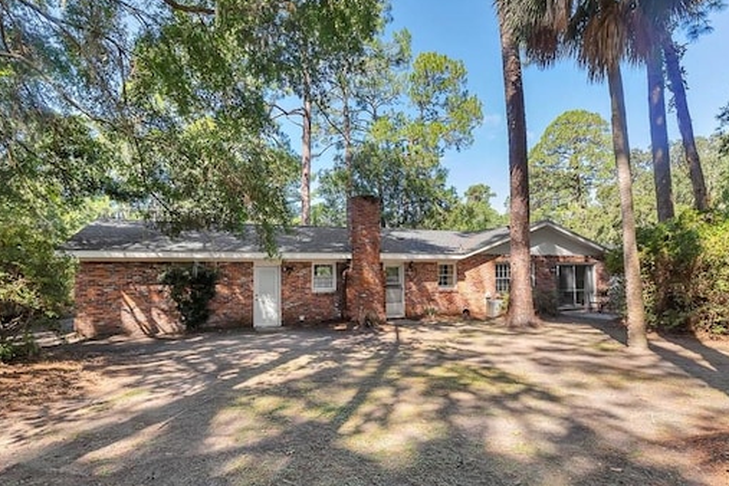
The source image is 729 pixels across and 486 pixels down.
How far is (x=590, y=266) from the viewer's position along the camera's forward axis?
677 inches

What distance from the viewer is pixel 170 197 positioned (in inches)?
328

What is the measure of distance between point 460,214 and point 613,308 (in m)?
14.8

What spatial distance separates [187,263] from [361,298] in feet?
17.3

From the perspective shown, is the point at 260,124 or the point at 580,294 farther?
the point at 580,294

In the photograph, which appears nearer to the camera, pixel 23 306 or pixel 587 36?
pixel 23 306

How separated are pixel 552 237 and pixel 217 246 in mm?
12421

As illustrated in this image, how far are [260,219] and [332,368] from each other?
337cm

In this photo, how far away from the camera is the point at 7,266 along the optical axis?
6.89 m

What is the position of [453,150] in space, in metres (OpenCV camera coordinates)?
(5.49, -5.71, 26.54)

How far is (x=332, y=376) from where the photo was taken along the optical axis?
6473 millimetres

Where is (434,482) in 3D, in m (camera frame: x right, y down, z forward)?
(0.53, 1.81, 3.08)

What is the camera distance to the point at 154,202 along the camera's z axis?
858cm

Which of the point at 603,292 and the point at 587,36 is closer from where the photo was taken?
the point at 587,36

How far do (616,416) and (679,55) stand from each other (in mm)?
13088

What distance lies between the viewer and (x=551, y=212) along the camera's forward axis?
110 feet

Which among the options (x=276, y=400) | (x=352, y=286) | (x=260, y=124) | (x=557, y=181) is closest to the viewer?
(x=276, y=400)

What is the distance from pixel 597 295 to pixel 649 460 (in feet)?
50.2

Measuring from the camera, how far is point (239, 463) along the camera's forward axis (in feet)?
11.1

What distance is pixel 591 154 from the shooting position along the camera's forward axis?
1243 inches

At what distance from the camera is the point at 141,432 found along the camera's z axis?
407 cm

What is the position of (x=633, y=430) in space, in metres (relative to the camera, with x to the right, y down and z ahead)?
(2.64, 1.86, 4.15)

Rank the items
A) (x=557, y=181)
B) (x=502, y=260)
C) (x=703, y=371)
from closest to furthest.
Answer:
(x=703, y=371), (x=502, y=260), (x=557, y=181)
